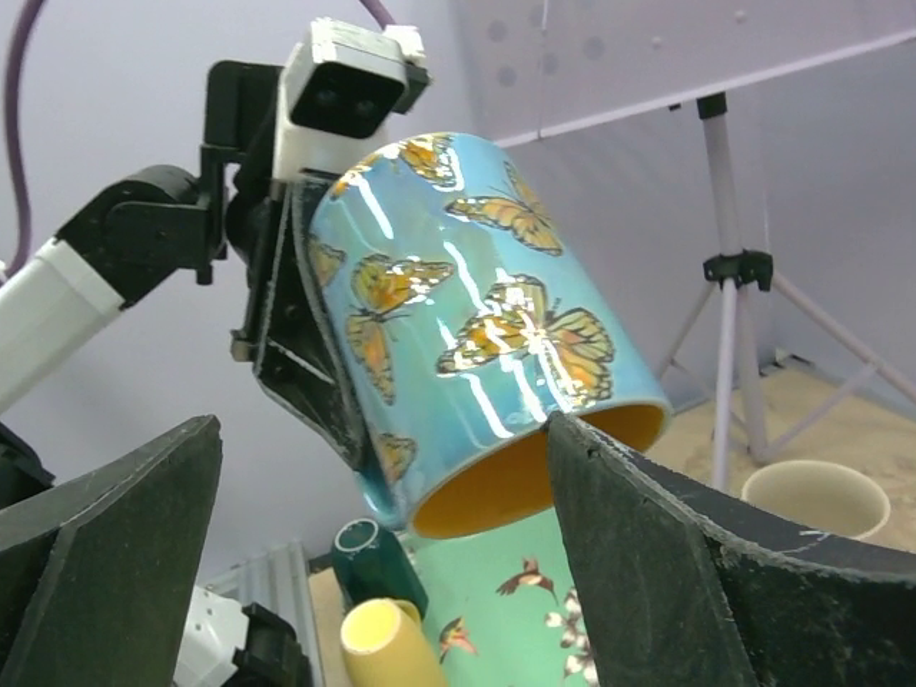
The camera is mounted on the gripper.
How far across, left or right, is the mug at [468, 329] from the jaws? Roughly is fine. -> Right 24 millimeters
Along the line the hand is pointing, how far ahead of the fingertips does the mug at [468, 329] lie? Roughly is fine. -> About 36 millimeters
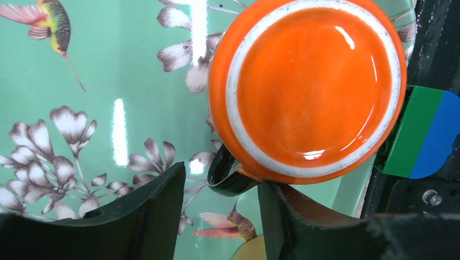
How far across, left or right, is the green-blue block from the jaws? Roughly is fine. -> Right 137 millimeters
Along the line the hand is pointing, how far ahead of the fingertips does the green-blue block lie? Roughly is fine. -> About 23 millimeters
